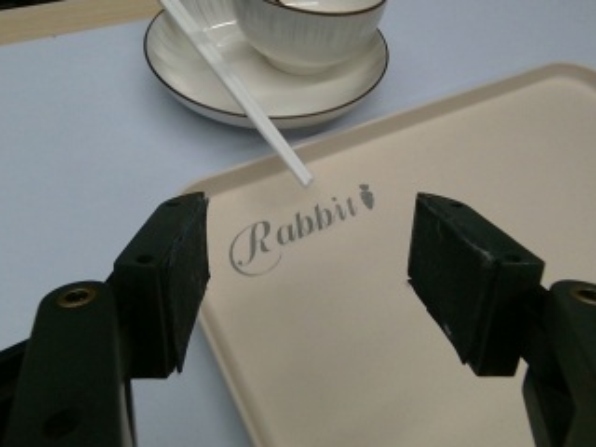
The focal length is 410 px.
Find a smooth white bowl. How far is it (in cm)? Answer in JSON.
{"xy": [308, 34], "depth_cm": 26.1}
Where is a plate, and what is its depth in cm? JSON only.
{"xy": [302, 99], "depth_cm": 30.3}
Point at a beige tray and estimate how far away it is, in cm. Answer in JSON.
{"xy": [546, 148], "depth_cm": 29.9}
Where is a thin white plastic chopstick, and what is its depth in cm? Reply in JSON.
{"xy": [269, 127], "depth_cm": 23.9}
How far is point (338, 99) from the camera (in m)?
0.30
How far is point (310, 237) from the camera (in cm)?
23.8
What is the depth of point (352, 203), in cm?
25.4
